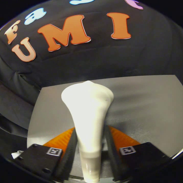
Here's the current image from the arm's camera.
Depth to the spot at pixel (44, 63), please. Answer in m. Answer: about 0.751 m
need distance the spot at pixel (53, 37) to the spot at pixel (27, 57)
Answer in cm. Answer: about 40.6 cm
